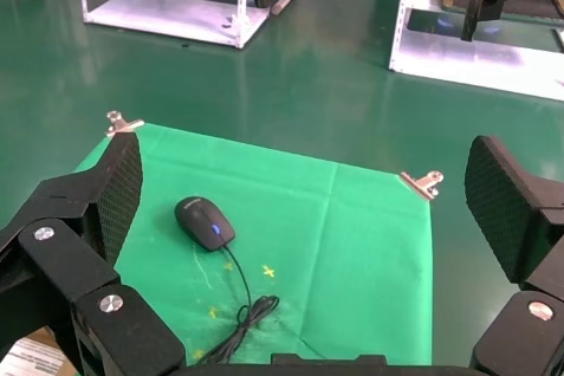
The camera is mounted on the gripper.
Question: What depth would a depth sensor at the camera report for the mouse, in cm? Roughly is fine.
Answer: 72

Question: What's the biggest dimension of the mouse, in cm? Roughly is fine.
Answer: 9

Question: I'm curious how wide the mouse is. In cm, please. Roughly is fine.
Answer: 6

